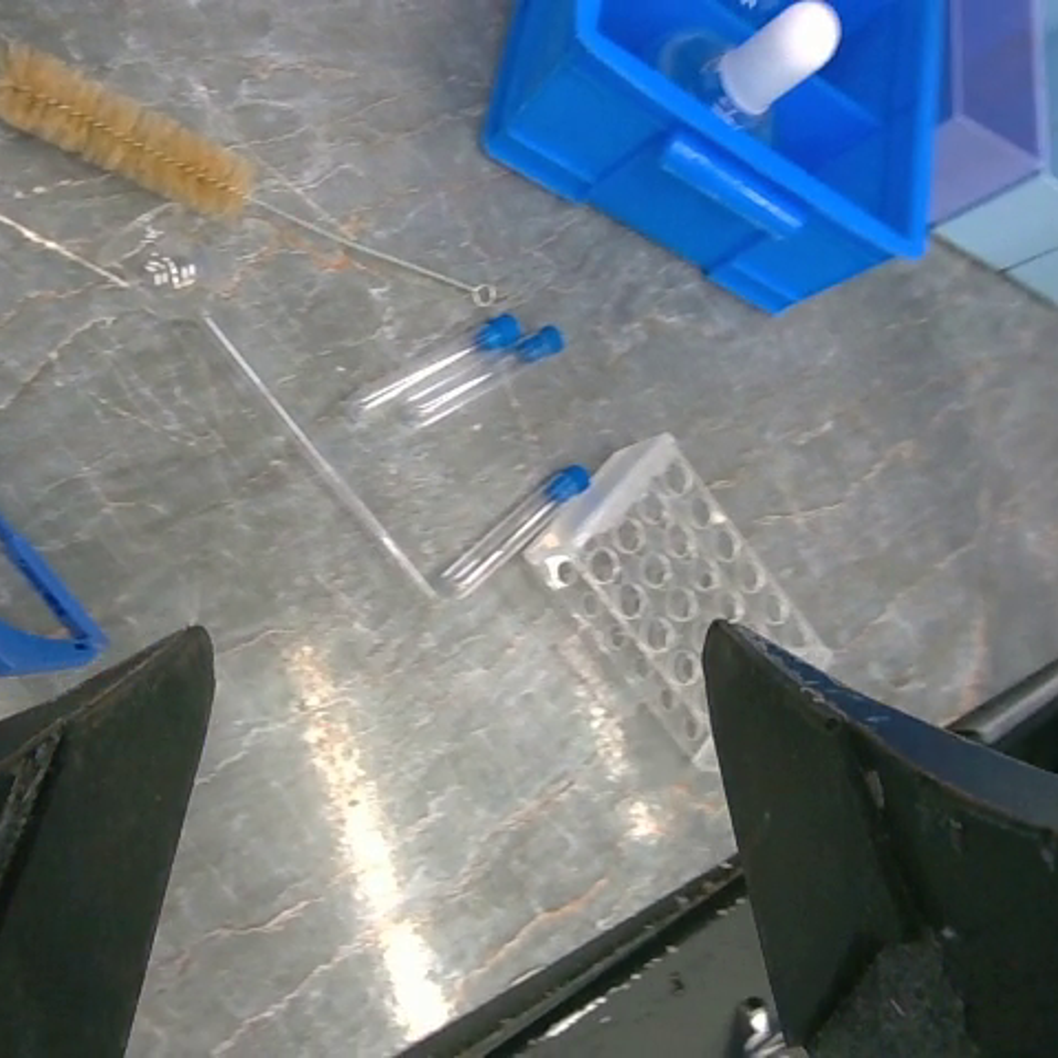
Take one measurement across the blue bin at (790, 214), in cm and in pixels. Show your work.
Physical size ≈ 20.9 cm
Opposite edges: (492, 156), (931, 156)
Size in the image = 931 − 492 = 439 px
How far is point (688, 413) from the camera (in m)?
0.425
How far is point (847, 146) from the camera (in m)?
0.444
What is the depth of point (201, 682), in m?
0.143
